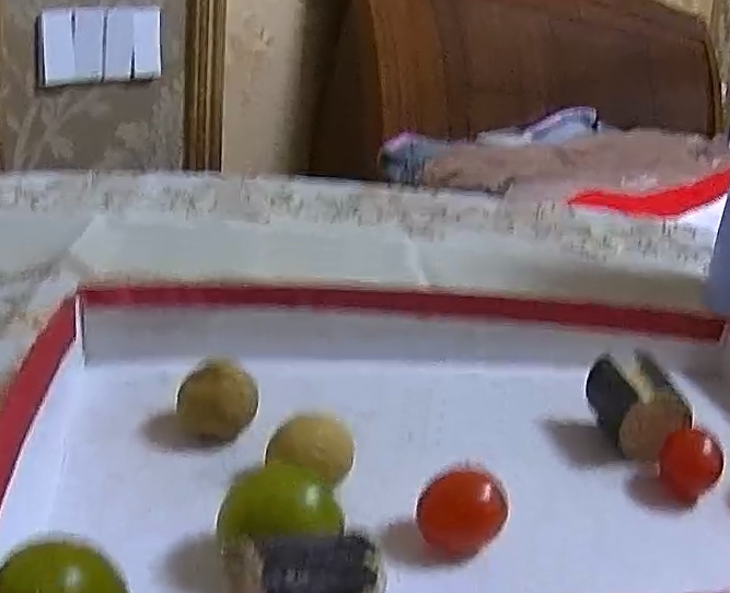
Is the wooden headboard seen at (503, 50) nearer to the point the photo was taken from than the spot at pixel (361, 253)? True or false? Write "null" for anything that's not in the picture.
False

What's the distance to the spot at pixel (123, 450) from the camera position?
10.8 inches

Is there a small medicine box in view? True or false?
False

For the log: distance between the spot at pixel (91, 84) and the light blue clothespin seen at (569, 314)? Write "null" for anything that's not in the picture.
null

